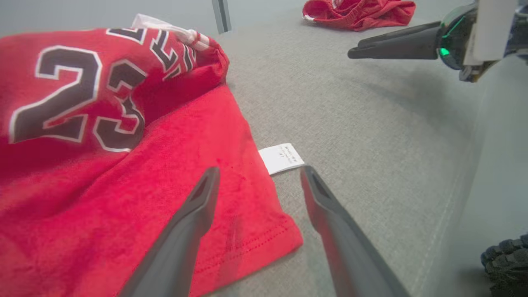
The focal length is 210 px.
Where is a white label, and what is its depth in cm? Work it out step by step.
Position in the image: (281, 158)
Edges: (264, 162), (297, 153)
Span in pixels = sqrt((297 - 264)^2 + (162 - 153)^2) = 34 px
Real span ≈ 2.9 cm
Depth = focal length * real span / span in pixels = 210 * 2.9 / 34 = 17.9 cm
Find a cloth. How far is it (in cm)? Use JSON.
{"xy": [352, 15], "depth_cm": 32.8}
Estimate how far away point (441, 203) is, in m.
0.155
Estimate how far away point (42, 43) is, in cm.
11.8
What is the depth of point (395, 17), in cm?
36.2
